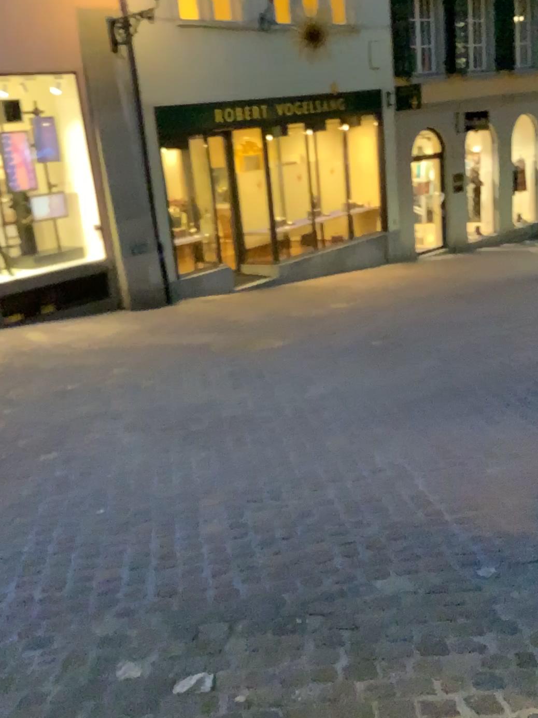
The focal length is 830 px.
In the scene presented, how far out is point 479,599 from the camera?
2759 mm

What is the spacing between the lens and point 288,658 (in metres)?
2.49

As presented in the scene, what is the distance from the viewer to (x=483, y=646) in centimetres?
246

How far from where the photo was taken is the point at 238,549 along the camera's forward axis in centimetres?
333

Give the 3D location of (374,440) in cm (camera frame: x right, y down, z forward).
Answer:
(57, 44, 452)

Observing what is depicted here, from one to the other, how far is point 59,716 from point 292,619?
80 cm

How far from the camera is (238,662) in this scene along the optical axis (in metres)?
2.50

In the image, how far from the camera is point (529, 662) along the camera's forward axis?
2.35 meters

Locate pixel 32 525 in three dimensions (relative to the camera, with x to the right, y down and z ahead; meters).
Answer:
(-1.07, 0.75, 3.74)

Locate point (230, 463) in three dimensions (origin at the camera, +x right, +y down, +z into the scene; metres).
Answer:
(-0.20, 0.54, 4.31)

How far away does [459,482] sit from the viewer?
3857mm

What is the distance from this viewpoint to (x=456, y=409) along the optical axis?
495 centimetres

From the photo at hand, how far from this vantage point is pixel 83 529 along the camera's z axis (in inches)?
143
